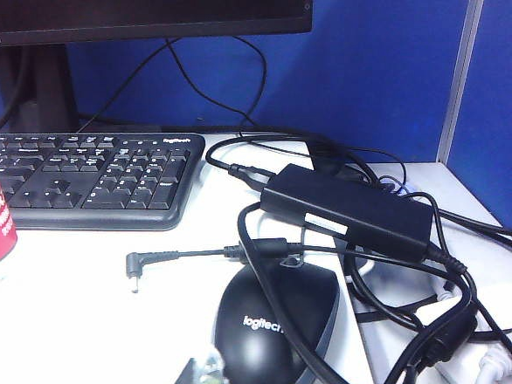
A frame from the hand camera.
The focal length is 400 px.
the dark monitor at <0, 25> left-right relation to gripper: left
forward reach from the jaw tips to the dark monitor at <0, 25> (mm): 344
